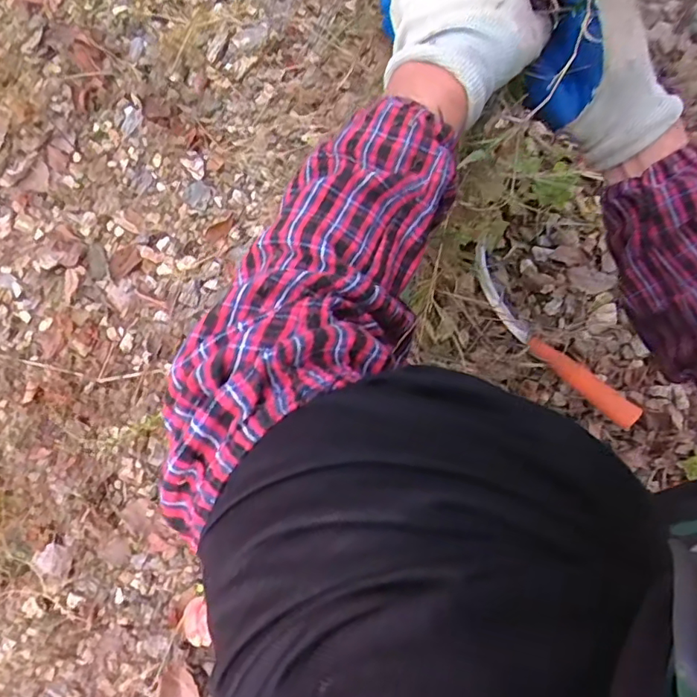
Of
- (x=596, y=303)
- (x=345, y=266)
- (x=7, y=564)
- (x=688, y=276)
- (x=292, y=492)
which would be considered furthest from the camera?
(x=596, y=303)

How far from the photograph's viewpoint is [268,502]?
0.527ft

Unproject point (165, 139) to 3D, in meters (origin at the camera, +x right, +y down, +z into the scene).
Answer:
(-0.221, -0.252, 0.661)

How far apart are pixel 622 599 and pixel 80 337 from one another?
0.613 meters

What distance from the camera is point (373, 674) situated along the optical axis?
0.352 feet

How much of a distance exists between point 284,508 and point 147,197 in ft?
1.946

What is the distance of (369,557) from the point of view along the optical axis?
0.136m

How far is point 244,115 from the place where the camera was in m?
0.679

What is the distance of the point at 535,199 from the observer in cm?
62.1

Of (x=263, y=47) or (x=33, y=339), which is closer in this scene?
(x=33, y=339)

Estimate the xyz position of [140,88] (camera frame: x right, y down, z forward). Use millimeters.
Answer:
(-257, -321, 674)

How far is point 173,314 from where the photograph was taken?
626mm

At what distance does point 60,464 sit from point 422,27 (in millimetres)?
545

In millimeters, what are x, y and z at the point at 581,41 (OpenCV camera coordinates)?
(139, -182, 325)

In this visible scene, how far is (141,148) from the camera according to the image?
66.4 cm

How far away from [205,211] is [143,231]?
0.076m

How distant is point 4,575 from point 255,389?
0.544 meters

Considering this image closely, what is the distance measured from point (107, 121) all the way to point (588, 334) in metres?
0.633

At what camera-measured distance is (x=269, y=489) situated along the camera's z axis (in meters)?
0.165

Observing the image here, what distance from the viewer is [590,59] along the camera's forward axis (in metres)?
0.340

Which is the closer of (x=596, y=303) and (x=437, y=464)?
(x=437, y=464)

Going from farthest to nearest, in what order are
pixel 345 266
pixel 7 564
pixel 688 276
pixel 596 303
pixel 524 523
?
pixel 596 303, pixel 7 564, pixel 688 276, pixel 345 266, pixel 524 523
